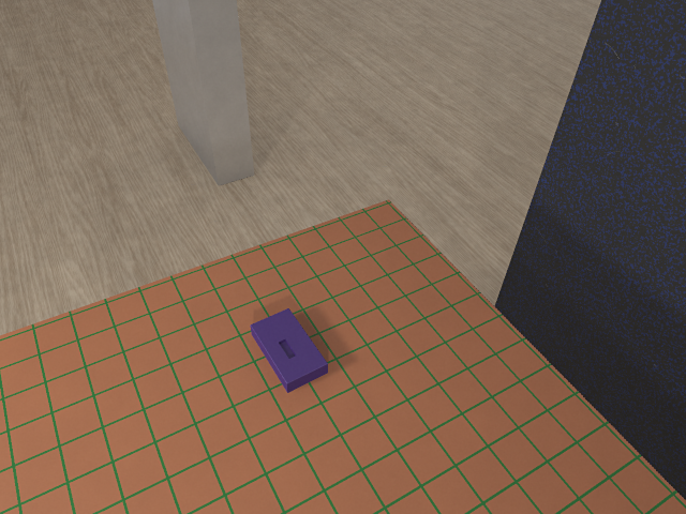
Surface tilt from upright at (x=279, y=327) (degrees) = 90
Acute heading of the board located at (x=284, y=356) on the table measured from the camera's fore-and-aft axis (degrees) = 33
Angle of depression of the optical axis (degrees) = 45
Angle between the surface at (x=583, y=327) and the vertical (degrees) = 0
